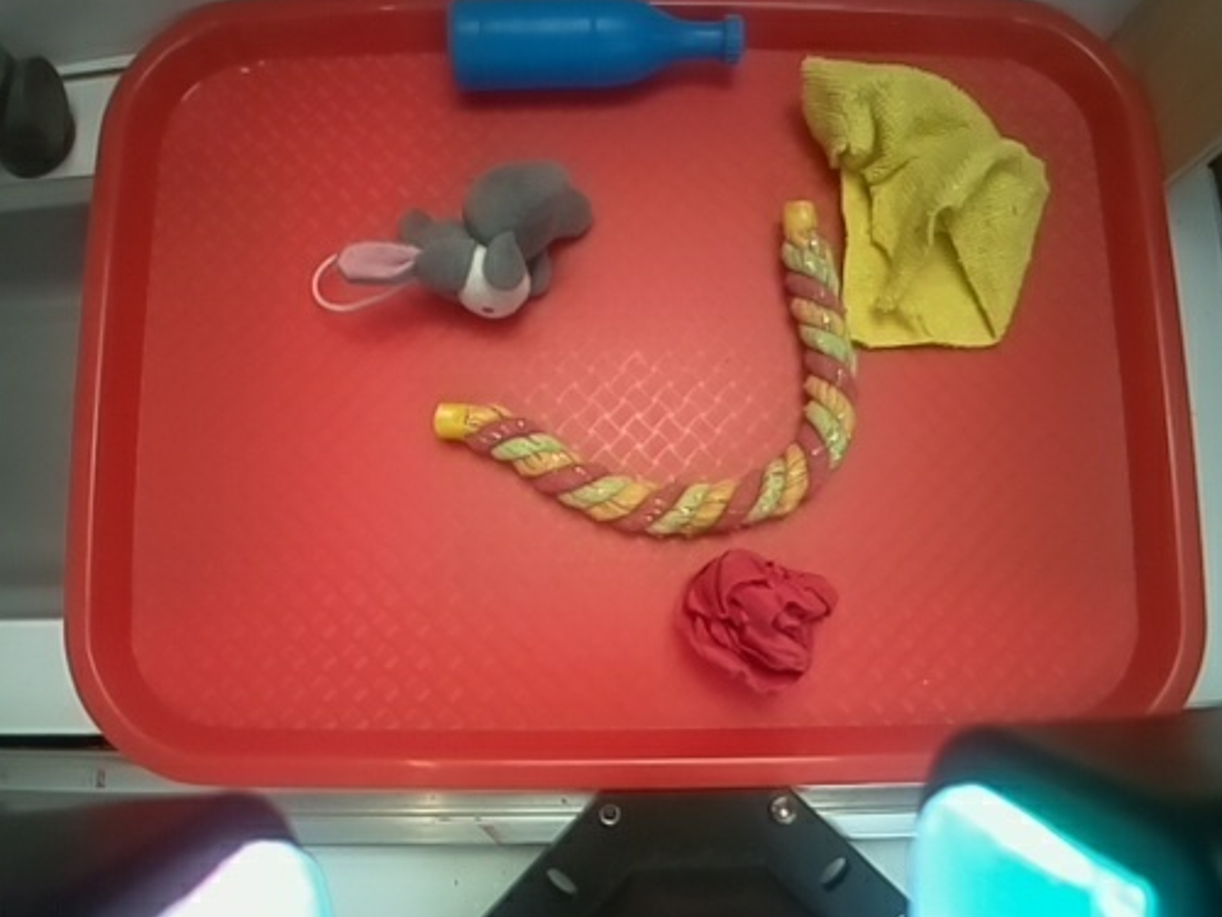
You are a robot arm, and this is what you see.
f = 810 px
Q: Estimate the red tray seen at (257, 627)'s real width, not how big it looks in the image.
A: 257 millimetres
Q: length the red tray seen at (257, 627) please
A: 410 millimetres
